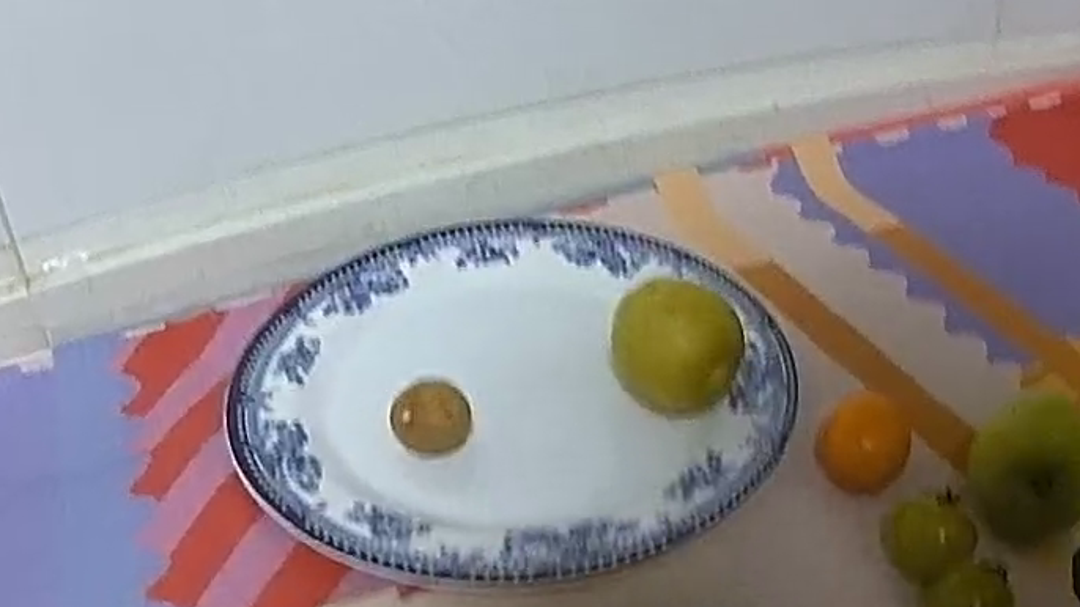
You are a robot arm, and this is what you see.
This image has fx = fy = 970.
Query: Sorting detections by x ascending, would the blue-and-white patterned plate @ <285, 461> come after or before an object sitting exactly at the image centre?
Result: Before
Query: Which way should I push the small orange @ <863, 441> to get it farther from the green apple @ <1036, 464>: left or right, from the camera's view?
Result: Left
Query: Which of the yellow-green apple @ <674, 343> or the small orange @ <863, 441> would a wiper moving upward from the image's bottom border reach sooner?
Result: The small orange
Query: If the image were wrongly displayed as its mirror image, which way would one look from the green apple @ <1036, 464> to find the small orange @ <863, 441>, left or right?
Result: Right
Query: To tow the blue-and-white patterned plate @ <285, 461> closer to the centre of the photo, which side of it should the rope be tied to, left or right?
Result: Right
Query: If the image were spun half a turn in its own plane, would the yellow-green apple @ <674, 343> lie to the left or right of the small brownish fruit @ <430, 417>?
Result: Left
